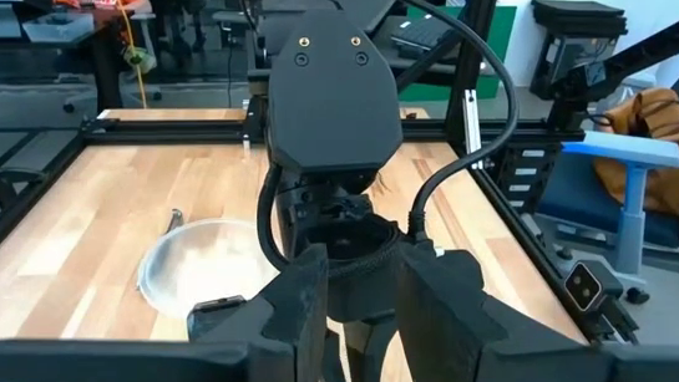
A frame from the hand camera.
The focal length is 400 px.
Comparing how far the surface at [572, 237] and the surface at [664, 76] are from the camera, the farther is the surface at [664, 76].
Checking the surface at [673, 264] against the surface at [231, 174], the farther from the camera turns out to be the surface at [673, 264].
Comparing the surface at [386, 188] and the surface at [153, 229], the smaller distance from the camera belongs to the surface at [153, 229].
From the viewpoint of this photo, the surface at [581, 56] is 343 centimeters away.
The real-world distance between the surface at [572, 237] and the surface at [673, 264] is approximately 24 centimeters.
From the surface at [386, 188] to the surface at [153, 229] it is 37 centimeters.
